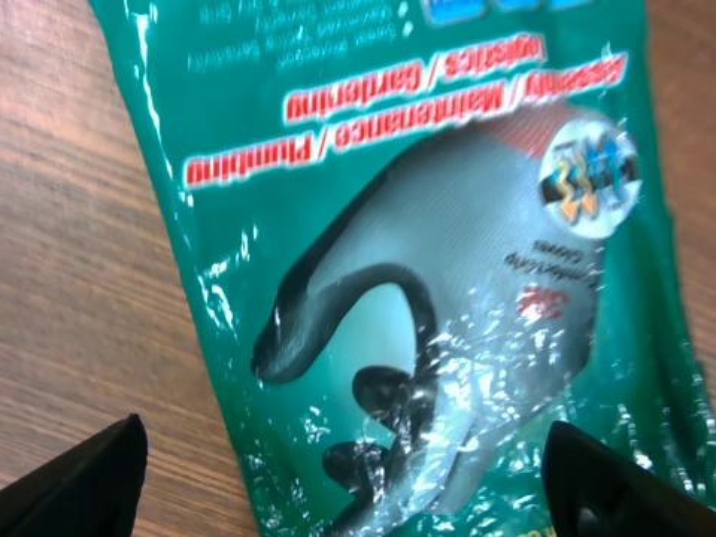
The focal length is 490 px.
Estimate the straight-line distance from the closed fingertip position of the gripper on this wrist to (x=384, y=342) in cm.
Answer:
3.3

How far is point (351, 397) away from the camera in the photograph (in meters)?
0.12

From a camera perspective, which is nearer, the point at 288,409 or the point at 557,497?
the point at 557,497

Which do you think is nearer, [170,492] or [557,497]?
[557,497]

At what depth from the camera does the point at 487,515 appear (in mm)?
135

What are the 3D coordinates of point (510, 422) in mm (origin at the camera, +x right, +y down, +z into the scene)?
(41, 41, 131)

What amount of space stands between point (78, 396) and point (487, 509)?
117 millimetres

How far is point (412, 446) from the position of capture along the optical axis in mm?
126

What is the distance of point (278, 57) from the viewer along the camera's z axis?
11.8cm

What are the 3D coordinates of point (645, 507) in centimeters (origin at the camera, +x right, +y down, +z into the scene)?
(3.8, 3.2, 6.5)

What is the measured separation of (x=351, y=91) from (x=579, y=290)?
3.11 inches

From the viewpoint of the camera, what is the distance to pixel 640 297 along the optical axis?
138 mm

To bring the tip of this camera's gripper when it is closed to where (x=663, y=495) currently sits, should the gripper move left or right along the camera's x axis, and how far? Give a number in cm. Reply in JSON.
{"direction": "right", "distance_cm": 4.4}

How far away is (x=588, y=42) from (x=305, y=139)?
80 mm

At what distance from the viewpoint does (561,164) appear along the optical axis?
12.7 cm

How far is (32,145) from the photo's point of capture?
124 millimetres

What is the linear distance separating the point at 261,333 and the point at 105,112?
0.07 meters

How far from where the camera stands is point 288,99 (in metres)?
0.12

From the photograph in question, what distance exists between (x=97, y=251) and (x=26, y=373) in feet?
0.12

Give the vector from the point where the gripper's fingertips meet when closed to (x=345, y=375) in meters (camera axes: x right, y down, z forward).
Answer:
(0.000, -0.008, 0.027)

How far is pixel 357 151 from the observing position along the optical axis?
0.395 ft

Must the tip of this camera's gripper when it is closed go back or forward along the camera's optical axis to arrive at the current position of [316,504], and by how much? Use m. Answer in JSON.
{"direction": "forward", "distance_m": 0.032}

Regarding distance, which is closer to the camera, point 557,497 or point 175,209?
point 557,497

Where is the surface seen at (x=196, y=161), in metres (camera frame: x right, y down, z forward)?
(-0.040, -0.026, 0.117)

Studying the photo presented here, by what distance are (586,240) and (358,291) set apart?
0.06 meters
